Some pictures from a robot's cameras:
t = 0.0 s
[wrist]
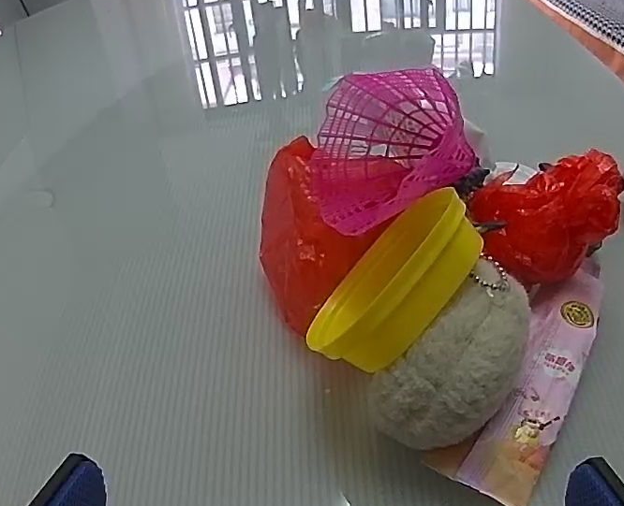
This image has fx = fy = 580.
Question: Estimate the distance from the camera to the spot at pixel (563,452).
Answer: 19.2 centimeters

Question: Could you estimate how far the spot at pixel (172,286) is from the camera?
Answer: 29.1 centimeters

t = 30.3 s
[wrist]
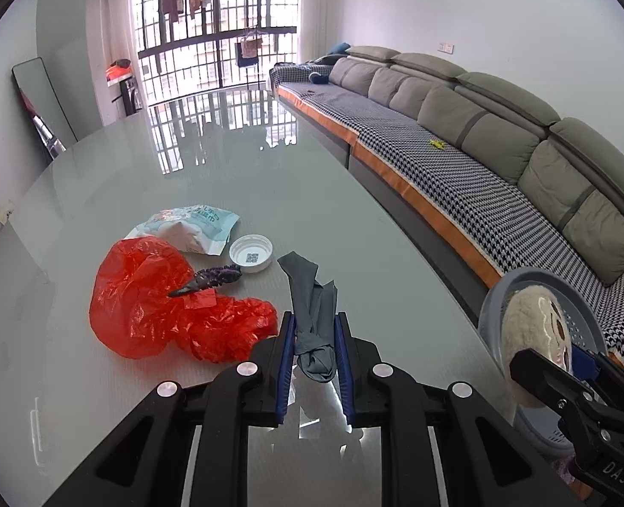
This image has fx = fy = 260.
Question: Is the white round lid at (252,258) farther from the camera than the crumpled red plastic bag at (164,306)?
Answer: yes

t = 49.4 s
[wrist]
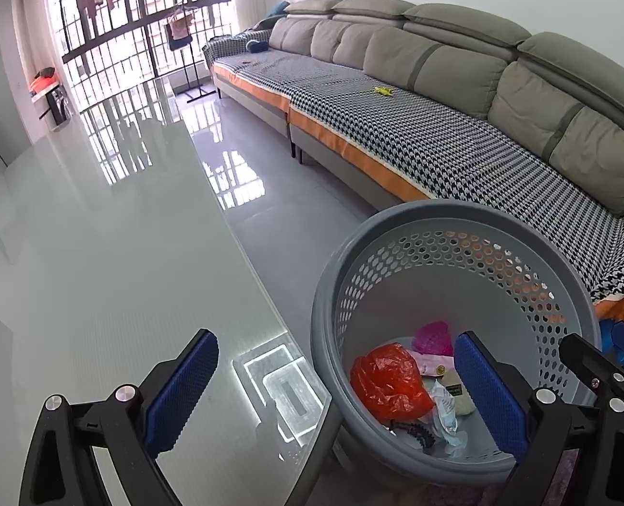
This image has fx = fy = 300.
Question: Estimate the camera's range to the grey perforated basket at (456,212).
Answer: 27.1 centimeters

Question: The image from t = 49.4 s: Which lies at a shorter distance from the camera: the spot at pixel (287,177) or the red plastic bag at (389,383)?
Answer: the red plastic bag at (389,383)

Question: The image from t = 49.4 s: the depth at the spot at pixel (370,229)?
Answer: 25.2 centimeters

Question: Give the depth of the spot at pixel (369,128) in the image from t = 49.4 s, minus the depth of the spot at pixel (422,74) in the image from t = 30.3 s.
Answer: -55.8 centimeters

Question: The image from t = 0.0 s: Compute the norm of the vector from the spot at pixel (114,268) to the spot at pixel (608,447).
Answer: 26.2 centimeters

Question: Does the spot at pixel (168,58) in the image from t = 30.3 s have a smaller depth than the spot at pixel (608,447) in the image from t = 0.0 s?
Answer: no

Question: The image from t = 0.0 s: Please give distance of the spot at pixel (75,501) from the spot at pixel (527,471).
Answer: 14.5 centimeters

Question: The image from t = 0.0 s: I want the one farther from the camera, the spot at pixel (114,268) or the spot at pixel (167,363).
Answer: the spot at pixel (114,268)

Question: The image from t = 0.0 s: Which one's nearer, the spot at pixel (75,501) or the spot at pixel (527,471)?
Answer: the spot at pixel (75,501)

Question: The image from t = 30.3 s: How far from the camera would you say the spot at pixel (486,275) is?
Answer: 71.8 centimeters

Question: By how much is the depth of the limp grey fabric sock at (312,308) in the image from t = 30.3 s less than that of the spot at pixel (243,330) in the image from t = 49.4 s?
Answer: 6.5 centimeters

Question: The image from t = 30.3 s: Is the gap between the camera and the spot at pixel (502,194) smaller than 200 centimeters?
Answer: yes

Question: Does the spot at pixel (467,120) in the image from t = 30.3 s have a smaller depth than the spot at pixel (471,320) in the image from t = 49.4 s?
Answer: no

